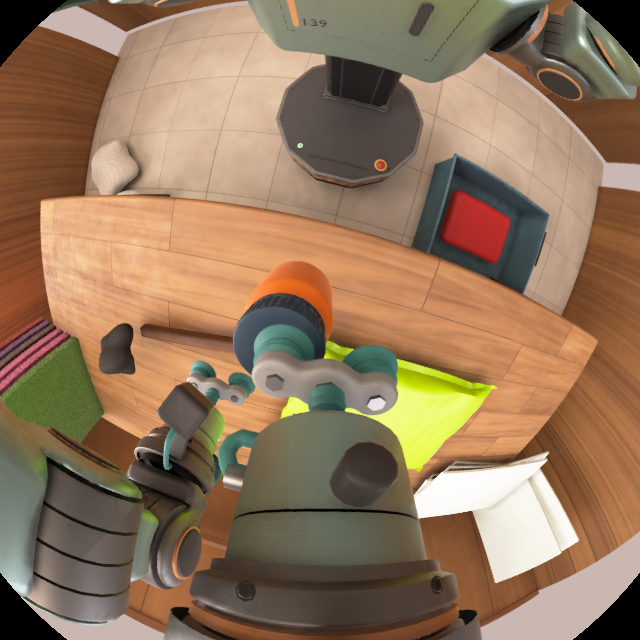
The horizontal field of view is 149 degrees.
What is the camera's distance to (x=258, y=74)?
76.7 cm

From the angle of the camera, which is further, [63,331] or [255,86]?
[255,86]

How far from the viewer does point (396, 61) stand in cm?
20.2

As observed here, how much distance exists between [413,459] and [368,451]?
0.70 metres

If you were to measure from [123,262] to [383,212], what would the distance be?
1.06 m

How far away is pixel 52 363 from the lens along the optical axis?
0.45m

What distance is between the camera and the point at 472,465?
0.71 meters

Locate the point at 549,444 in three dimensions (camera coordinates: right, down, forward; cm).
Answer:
(160.1, 86.9, 101.6)

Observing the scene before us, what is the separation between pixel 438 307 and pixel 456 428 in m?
0.33

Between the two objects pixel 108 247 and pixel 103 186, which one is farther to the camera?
pixel 103 186

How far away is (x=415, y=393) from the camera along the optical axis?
1.545ft

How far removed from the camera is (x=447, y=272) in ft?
1.44

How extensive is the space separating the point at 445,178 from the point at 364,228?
455 mm

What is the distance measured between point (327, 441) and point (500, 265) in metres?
1.52

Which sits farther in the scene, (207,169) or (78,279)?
(207,169)

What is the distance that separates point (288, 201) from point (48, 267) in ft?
3.53

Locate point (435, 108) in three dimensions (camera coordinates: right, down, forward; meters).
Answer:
(0.575, -1.054, 0.805)

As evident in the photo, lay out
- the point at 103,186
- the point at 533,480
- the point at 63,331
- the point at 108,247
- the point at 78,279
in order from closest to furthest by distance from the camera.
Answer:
the point at 108,247 → the point at 78,279 → the point at 63,331 → the point at 533,480 → the point at 103,186

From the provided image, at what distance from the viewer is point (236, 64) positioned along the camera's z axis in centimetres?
72.8

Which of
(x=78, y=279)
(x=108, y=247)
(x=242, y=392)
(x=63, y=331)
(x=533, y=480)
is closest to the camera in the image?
(x=242, y=392)

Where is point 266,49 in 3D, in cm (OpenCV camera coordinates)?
(-27.7, -140.2, 68.9)

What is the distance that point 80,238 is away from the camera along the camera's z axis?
0.43 m

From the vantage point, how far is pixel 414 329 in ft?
1.63
